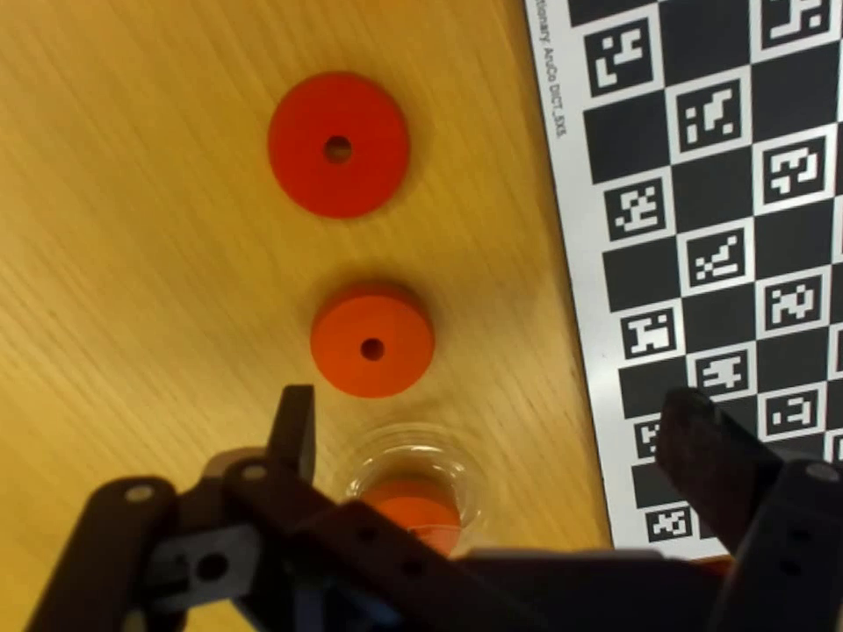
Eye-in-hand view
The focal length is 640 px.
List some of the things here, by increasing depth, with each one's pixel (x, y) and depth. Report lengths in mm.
1. red wooden disc: [338, 143]; 169 mm
2. orange wooden disc: [372, 340]; 194 mm
3. orange wooden disc: [421, 506]; 210 mm
4. clear plastic cup: [421, 476]; 219 mm

